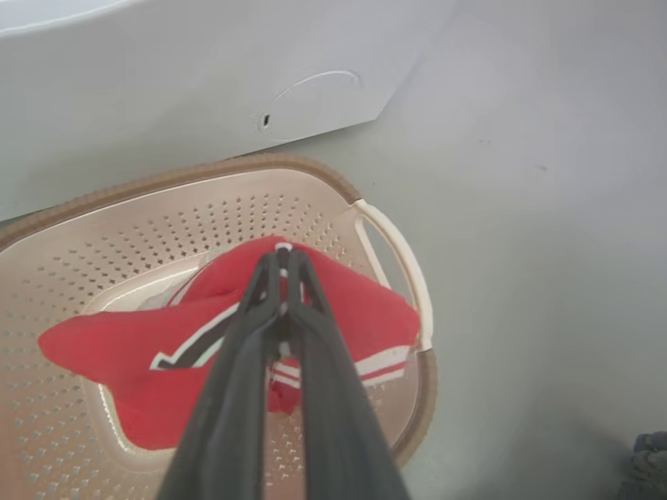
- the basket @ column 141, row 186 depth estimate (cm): 23.0
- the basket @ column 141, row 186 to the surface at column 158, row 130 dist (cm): 7.8
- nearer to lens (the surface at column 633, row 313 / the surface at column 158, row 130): surface at column 158, row 130
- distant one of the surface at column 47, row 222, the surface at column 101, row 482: surface at column 101, row 482
